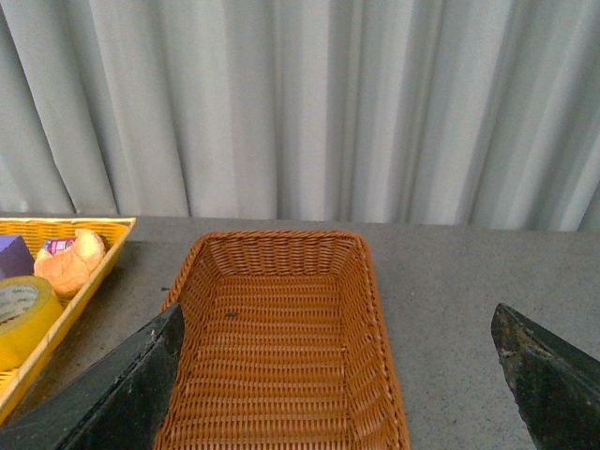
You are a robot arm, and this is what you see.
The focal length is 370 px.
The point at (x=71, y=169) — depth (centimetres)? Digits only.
66.1
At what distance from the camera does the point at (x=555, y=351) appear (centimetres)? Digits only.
7.8
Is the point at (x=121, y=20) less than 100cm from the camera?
Yep
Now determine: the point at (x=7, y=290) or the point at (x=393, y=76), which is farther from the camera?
point at (x=393, y=76)
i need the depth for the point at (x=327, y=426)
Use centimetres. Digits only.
35.2
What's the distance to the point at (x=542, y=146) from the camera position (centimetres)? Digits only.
61.1
